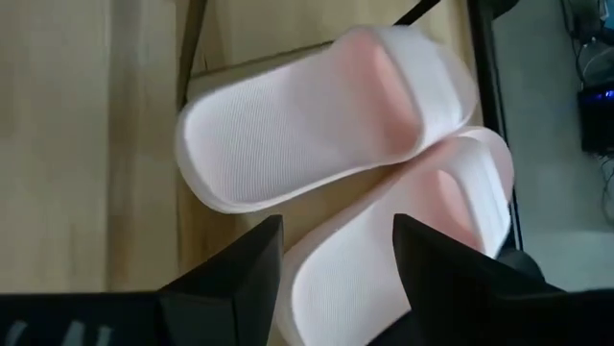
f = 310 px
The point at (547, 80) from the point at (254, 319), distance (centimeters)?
279.1 cm

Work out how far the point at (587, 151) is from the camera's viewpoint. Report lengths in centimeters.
224.7 cm

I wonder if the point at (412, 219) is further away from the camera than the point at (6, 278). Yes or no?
no

